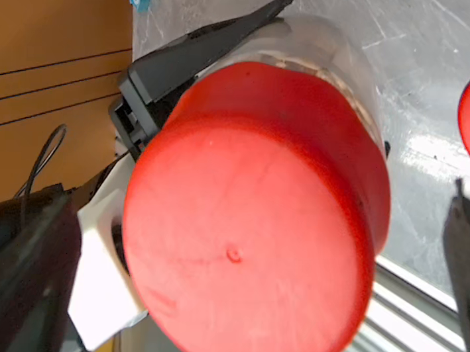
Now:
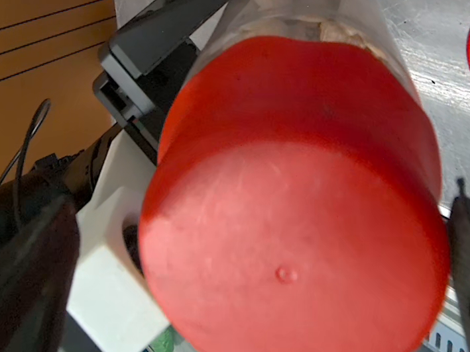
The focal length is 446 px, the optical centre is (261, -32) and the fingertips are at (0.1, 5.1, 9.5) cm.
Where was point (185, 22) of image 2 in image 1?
[195, 59]
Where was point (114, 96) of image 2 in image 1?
[125, 119]
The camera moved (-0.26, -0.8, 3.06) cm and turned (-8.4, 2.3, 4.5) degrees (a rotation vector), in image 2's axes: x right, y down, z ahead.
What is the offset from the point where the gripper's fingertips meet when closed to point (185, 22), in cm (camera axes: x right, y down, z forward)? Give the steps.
Match in image 1: (195, 59)
Lens distortion: small, but non-square pixels can throw off triangulation
Estimated depth ~ 19.1 cm
Right of the camera = (x - centre x) * depth / focal length = (185 - 261) * 19.1 / 446 = -3.3 cm
Down from the camera = (y - centre y) * depth / focal length = (22 - (-32)) * 19.1 / 446 = 2.3 cm
Offset = (right, down, depth) - fingertips = (-3.3, 2.3, 19.1) - (0.1, 5.1, 9.5) = (-3.4, -2.8, 9.6) cm
Would the fingertips close on that exact spot? no
